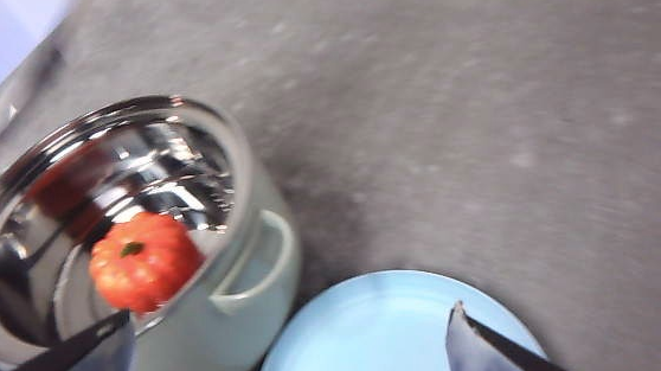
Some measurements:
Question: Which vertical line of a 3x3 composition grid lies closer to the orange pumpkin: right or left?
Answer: left

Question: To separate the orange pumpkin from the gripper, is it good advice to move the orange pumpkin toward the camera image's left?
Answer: yes

